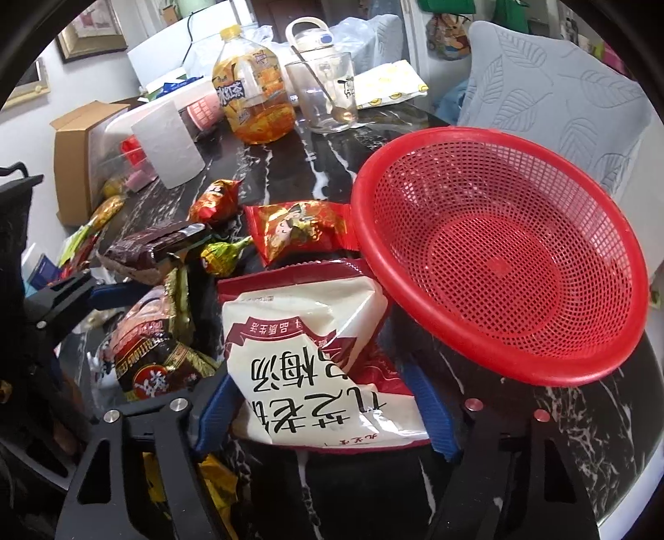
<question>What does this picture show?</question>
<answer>A gripper reaches over a dark marbled table with wrapped snacks, a red plastic basket, a bottle of amber liquid and a clear pitcher.</answer>
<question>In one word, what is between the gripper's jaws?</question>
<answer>Pouch</answer>
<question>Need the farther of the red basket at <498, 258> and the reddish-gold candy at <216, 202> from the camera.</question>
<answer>reddish-gold candy</answer>
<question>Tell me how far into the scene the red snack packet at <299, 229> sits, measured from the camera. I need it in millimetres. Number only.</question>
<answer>161</answer>
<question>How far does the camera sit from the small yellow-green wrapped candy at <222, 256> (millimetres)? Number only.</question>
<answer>166</answer>
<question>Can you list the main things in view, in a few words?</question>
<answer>Basket, snack packets, bottle, glass pitcher, cardboard box, cushion</answer>
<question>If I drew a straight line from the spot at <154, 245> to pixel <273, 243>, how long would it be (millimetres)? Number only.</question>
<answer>82</answer>
